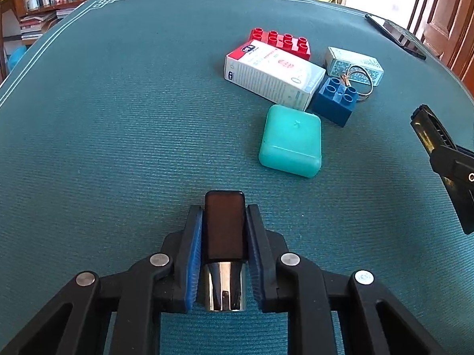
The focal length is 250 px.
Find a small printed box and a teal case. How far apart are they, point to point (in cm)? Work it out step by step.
Small printed box: pixel (286, 79), depth ≈ 17.4 cm
Teal case: pixel (290, 145), depth ≈ 14.5 cm
Difference across the image ≈ 5.1 cm
Depth difference = 17.4 - 14.5 = 2.9 cm
Total distance = √(difference across the image² + depth difference²) = √(5.1² + 2.9²) = 5.9 cm
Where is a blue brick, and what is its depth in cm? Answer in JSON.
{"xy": [332, 102], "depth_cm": 17.5}
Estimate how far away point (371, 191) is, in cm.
14.3
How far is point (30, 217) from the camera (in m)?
0.116
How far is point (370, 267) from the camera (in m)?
0.110
